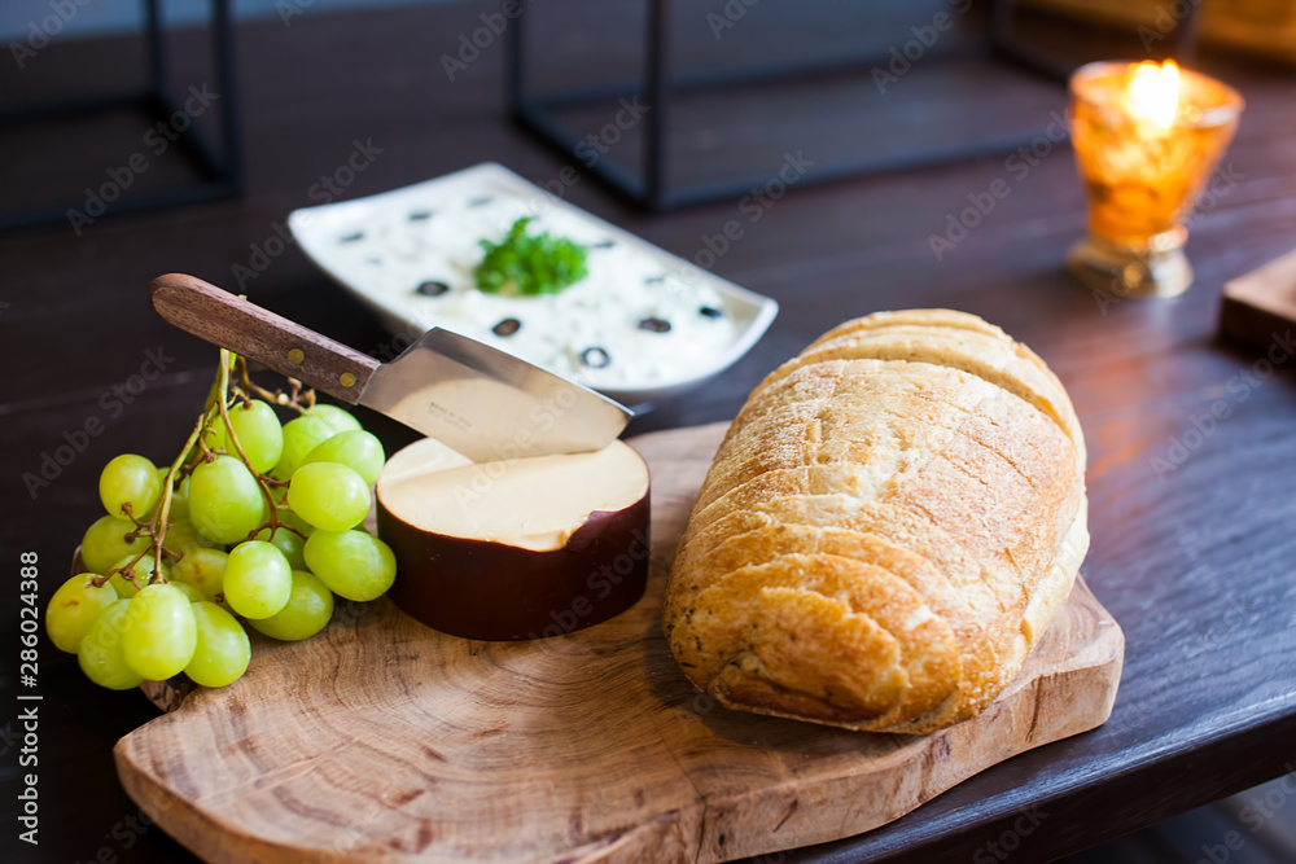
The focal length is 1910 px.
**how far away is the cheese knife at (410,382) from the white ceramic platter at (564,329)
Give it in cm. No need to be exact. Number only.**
20

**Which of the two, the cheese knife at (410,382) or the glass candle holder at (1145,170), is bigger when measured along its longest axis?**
cheese knife

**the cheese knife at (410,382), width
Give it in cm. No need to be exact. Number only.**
4

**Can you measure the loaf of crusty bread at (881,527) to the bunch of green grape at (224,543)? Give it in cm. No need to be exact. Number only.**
26

